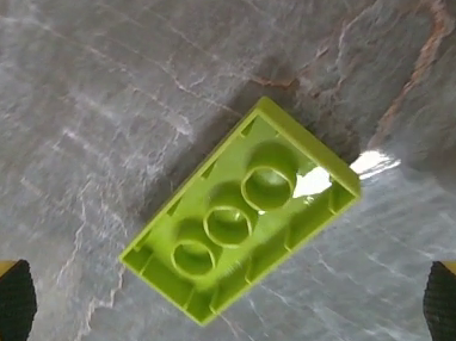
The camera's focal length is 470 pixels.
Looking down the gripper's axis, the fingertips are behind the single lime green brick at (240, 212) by 2.6cm.
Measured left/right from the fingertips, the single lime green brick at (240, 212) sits 0.3cm to the right.
